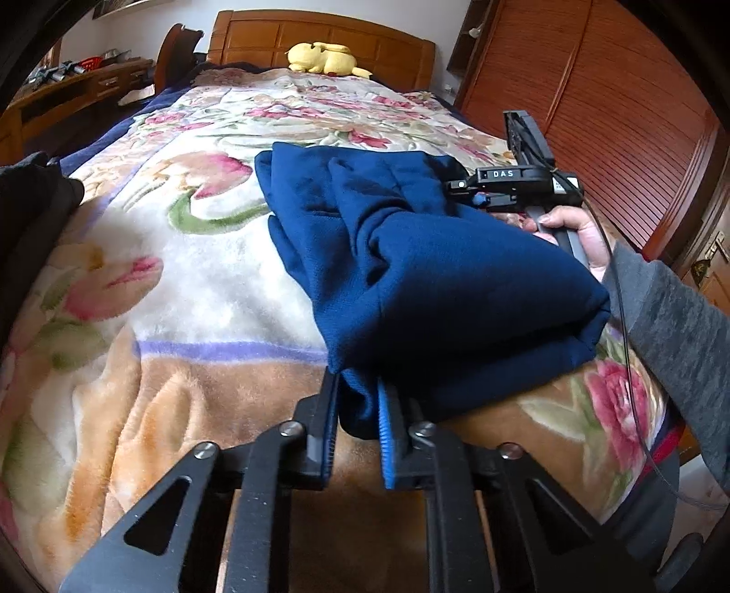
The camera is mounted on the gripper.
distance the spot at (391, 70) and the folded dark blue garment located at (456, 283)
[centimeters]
187.3 cm
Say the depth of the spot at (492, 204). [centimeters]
23.0 cm
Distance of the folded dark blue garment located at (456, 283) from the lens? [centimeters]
10.3 cm
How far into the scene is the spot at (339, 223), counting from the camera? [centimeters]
14.0 cm
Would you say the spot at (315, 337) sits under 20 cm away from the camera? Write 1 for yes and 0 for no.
1
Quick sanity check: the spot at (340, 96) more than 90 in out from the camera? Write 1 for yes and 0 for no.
0
